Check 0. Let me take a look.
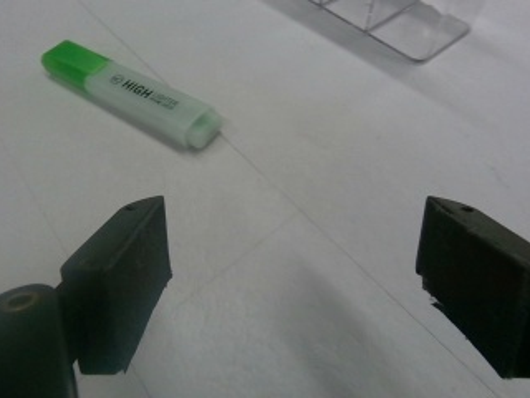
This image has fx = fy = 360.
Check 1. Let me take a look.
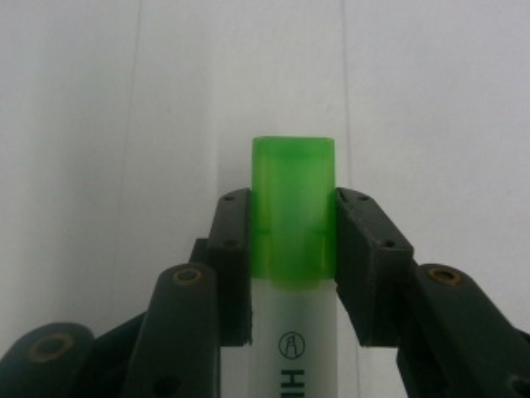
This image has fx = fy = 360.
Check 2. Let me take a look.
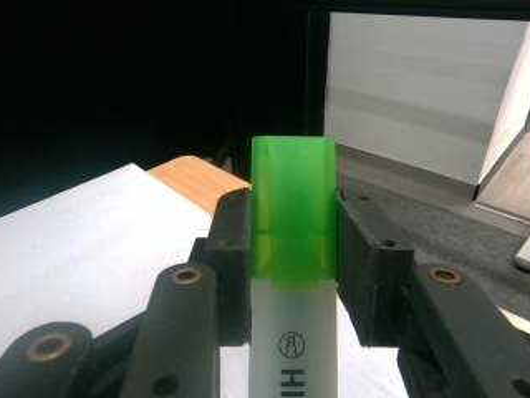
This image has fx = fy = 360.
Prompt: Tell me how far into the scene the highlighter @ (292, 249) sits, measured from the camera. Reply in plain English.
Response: Close to 9.5cm.

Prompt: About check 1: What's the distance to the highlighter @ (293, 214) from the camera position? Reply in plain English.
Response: 9.2cm or so.

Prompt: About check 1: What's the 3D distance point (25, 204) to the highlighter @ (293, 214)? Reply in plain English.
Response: 10.8cm

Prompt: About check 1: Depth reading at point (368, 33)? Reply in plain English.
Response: I'd estimate 16.7cm.

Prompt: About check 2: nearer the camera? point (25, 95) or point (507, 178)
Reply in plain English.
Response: Point (25, 95) is the nearer one.

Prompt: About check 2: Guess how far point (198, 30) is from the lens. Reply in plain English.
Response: Roughly 116.9cm.

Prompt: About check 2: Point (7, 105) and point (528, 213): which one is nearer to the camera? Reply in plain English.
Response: That's point (7, 105).

